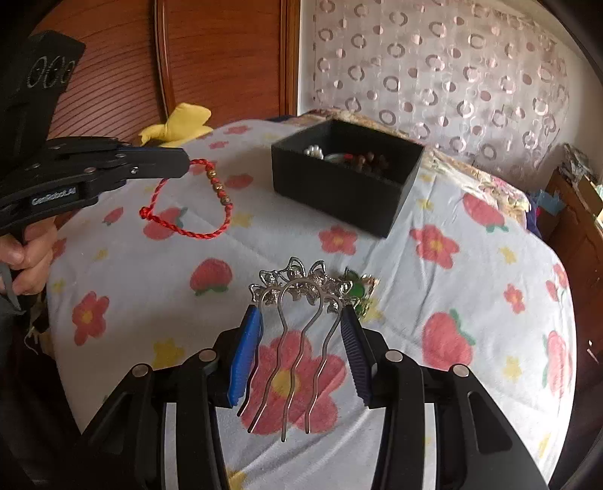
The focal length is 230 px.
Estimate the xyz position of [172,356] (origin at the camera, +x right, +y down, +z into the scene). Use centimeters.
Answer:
(-8.6, 6.9, 12.9)

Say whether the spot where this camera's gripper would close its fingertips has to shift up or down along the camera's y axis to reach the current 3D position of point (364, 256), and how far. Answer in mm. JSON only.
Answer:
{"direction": "up", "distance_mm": 35}

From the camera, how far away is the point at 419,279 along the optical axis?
0.175 metres

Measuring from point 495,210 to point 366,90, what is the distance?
1.942 metres

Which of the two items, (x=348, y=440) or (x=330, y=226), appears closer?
(x=348, y=440)

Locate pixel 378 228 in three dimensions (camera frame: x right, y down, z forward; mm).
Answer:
(69, -23, 197)

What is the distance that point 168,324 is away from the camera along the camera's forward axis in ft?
0.473

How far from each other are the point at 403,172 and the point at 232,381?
27.1 cm

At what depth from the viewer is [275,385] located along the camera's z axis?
12.3cm

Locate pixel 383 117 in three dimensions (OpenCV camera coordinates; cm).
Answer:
(73.6, -120.8, 170.1)

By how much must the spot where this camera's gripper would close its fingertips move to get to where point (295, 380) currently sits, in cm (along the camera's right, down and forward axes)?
(-0.4, 3.9, -0.4)

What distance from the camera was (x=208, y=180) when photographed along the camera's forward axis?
26.8 cm

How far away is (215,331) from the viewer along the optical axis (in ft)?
0.473

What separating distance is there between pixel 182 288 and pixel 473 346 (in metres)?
0.234

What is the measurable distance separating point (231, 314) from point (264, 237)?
0.077 meters

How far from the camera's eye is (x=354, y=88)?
164.7 centimetres

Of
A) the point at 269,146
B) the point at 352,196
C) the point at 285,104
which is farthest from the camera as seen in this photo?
the point at 285,104

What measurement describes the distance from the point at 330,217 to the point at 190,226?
13.8 cm

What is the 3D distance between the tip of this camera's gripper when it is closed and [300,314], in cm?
2.7

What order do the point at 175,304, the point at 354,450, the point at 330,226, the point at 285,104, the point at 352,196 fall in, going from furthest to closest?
the point at 285,104 > the point at 330,226 > the point at 352,196 > the point at 175,304 > the point at 354,450

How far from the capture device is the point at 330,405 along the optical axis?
4.52 inches

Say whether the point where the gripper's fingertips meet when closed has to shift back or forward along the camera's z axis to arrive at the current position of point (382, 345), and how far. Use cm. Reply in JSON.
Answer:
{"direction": "back", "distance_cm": 4.5}

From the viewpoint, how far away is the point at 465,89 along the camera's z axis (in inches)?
43.29

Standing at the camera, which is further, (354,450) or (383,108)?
(383,108)

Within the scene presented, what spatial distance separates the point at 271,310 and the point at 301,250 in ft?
0.193

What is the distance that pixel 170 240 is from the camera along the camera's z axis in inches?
7.83

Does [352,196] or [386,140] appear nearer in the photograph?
[352,196]
